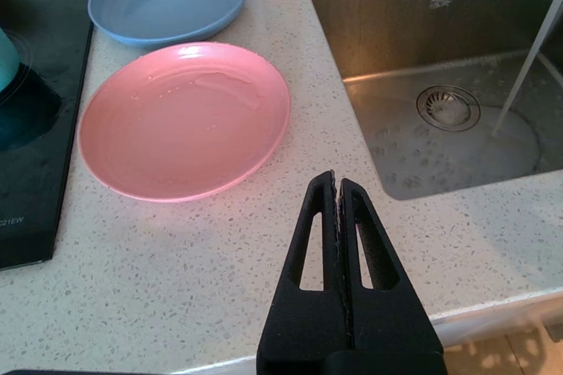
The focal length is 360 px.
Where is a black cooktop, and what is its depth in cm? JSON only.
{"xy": [12, 132], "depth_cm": 36.4}
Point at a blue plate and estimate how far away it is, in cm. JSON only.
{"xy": [147, 23], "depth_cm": 46.3}
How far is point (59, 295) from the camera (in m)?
0.273
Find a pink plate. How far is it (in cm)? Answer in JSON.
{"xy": [183, 125], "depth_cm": 36.5}
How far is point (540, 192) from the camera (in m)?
0.302
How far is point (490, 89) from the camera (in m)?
0.686
